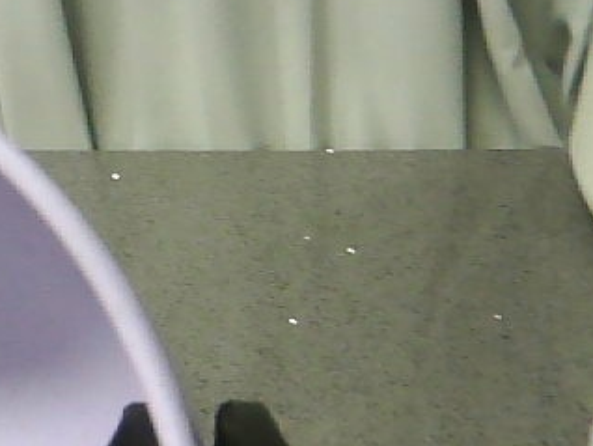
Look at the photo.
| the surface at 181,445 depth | 9.9 cm |
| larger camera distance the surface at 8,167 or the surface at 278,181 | the surface at 278,181 |
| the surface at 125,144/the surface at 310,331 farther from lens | the surface at 125,144 |
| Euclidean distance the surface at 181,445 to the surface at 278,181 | 78.1 cm |
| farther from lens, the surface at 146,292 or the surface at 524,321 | the surface at 146,292 |
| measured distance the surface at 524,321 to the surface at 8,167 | 56.5 cm |
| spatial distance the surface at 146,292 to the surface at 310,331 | 17.0 cm |
